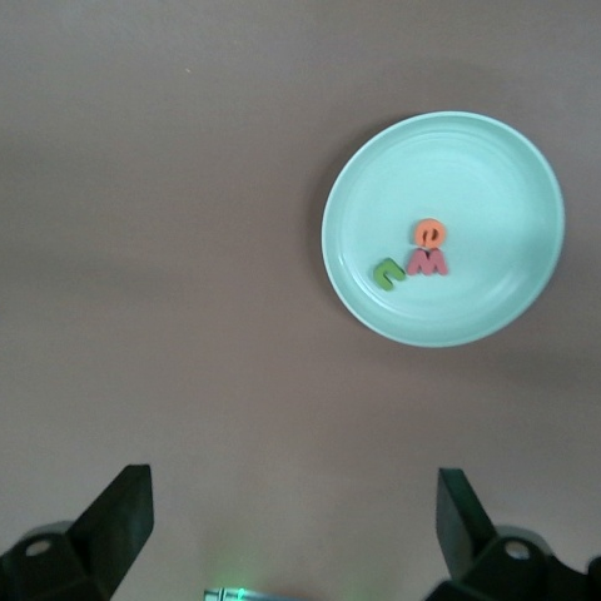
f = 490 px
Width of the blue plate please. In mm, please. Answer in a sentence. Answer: I'd estimate 197 mm.
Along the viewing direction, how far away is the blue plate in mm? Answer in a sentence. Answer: The camera is 400 mm from the blue plate.
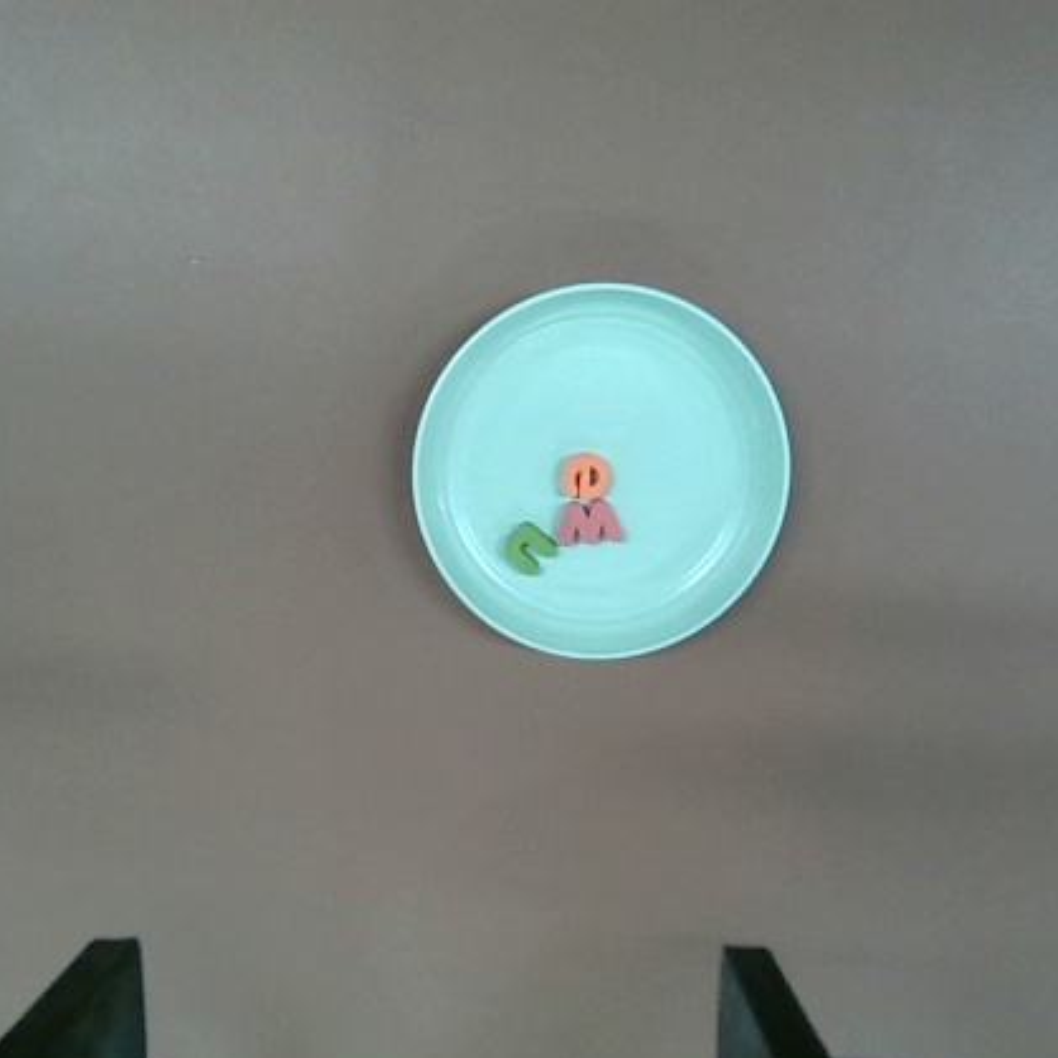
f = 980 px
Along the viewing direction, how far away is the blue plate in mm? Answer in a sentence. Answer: The camera is 522 mm from the blue plate.
